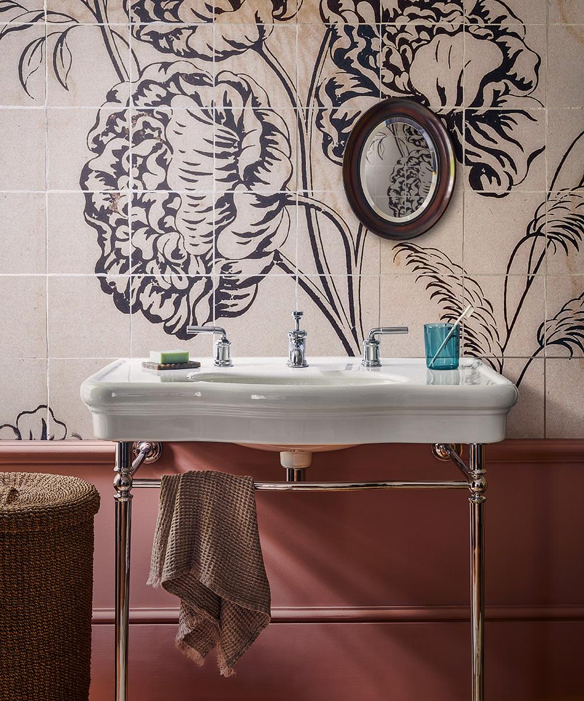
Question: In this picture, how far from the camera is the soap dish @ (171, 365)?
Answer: about 223 cm

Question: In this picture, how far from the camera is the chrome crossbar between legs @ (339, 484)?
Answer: about 212 cm

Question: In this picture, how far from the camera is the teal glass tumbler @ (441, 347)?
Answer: about 224 cm

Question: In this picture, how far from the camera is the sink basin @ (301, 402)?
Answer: about 197 cm

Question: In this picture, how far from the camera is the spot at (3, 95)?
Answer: about 248 cm

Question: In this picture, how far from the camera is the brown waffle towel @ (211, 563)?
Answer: about 206 cm

